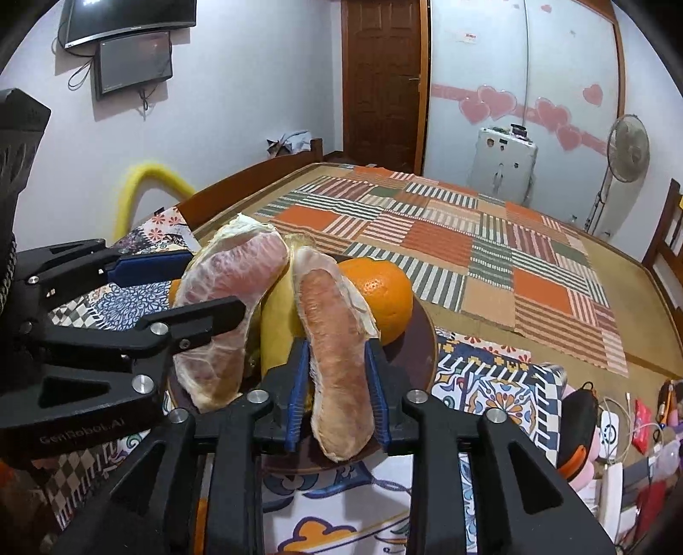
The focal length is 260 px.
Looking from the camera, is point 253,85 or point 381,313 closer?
point 381,313

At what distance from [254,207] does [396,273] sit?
2.622 ft

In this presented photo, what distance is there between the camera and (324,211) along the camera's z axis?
807 millimetres

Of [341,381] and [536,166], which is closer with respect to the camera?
[341,381]

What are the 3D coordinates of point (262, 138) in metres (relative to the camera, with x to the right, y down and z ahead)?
(-0.513, -1.045, 1.650)

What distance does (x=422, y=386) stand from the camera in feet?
0.471

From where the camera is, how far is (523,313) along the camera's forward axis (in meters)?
0.458

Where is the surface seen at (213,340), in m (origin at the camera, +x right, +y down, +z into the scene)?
(-0.067, 0.032, 0.135)

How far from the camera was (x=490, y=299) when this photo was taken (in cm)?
49.3

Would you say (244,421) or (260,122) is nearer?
(244,421)

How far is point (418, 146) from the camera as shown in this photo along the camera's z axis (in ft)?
5.512

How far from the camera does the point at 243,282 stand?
135 mm

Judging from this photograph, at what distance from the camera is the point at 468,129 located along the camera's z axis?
1.441 metres

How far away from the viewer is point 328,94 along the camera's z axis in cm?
215.3

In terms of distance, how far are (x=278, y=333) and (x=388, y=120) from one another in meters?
2.647

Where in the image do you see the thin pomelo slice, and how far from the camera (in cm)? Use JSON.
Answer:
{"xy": [337, 354], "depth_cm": 12.3}

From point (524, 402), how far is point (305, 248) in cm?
19.1

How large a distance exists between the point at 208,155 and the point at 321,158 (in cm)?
68.3

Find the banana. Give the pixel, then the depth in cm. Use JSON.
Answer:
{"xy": [278, 325], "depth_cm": 13.6}

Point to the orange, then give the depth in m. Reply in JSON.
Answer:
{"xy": [380, 299], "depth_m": 0.156}
